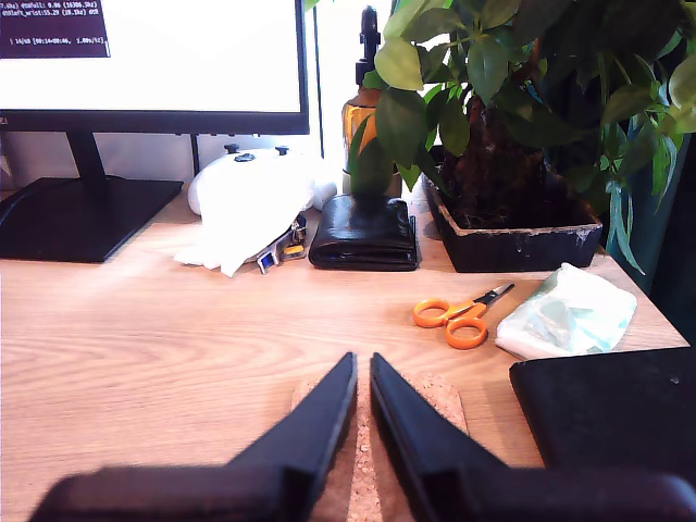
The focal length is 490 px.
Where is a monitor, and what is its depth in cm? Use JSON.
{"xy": [90, 65], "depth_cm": 39.6}
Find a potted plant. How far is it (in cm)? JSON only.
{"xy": [547, 87], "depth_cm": 38.5}
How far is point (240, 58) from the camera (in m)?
0.381
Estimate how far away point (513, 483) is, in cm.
5.5
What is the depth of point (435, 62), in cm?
35.4
